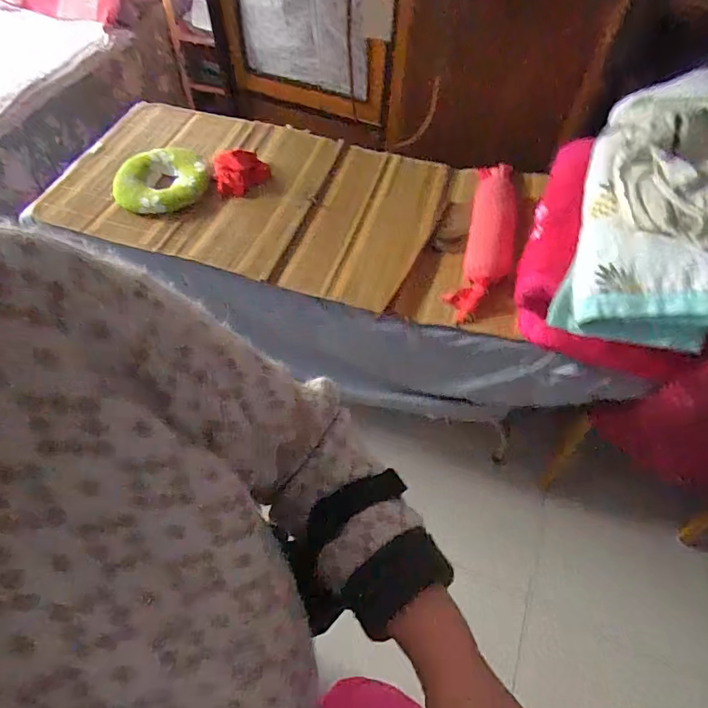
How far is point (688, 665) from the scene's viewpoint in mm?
1304

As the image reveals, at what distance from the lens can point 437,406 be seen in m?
1.308

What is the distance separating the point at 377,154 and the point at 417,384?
0.669 meters

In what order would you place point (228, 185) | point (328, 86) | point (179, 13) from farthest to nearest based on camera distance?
1. point (179, 13)
2. point (328, 86)
3. point (228, 185)

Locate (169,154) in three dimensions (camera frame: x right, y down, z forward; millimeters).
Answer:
(-471, -509, 1203)

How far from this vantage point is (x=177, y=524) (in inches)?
8.01

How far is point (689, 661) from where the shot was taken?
1307mm

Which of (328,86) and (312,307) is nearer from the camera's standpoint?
(312,307)

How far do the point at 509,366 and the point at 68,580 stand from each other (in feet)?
3.285

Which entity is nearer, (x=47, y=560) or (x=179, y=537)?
(x=47, y=560)

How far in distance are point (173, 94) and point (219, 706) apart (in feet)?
6.754

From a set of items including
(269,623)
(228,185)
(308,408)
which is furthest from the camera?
(228,185)

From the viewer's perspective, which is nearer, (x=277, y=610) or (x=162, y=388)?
(x=162, y=388)

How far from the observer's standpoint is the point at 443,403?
50.72 inches

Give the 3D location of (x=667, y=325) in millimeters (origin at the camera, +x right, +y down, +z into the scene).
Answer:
(513, -46, 772)

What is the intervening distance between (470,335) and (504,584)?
0.865 metres

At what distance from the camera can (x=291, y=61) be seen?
135.8 cm

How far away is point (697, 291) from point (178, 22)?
1752 millimetres

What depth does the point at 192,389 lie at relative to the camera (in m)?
0.226

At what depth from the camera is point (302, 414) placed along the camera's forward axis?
323mm

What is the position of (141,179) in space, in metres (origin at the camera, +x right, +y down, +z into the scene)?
(-0.547, -0.449, 1.211)

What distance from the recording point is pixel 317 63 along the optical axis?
1322 mm

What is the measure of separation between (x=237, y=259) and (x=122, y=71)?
3.381ft
